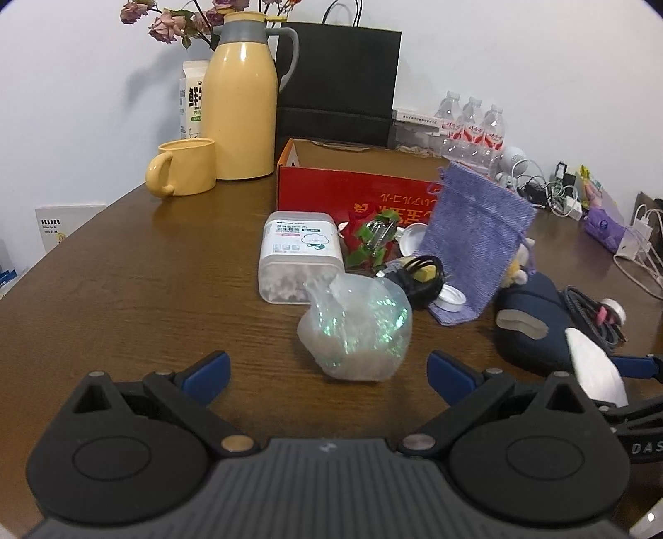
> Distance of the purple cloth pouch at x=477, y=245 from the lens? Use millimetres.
About 241 mm.
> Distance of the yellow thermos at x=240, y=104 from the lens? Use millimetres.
About 438 mm.
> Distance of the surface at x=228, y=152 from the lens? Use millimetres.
About 473 mm.
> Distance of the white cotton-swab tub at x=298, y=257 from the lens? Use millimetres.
About 221 mm.
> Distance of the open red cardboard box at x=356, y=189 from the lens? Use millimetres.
About 339 mm.
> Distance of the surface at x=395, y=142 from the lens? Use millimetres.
About 610 mm.
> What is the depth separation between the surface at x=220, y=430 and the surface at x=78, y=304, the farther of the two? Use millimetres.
About 141 mm.
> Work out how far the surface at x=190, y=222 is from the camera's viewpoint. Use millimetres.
About 352 mm.
